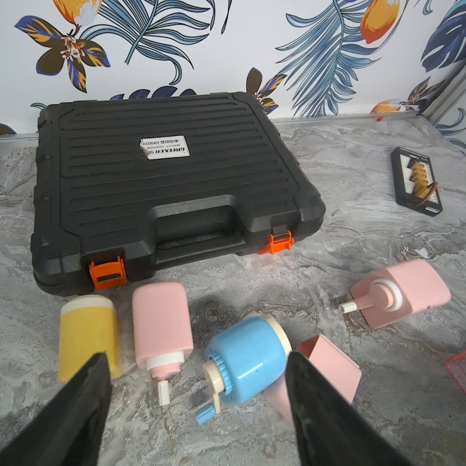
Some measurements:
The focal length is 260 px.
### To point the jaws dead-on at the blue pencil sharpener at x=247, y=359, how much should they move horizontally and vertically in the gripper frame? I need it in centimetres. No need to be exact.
right by 4 cm; down by 12 cm

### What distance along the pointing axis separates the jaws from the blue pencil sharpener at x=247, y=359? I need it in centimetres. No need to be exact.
9 cm

